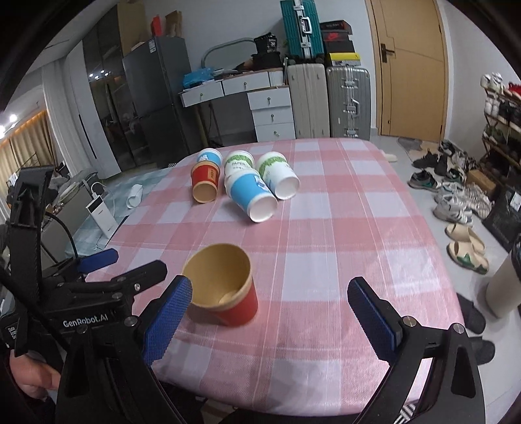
Input: Can I get the width of the blue cup at column 246, row 189?
Output: 0.056 m
Input: Of the two, the blue cup at column 246, row 189 and the red paper cup at column 205, row 173, which one is farther back?
Output: The red paper cup
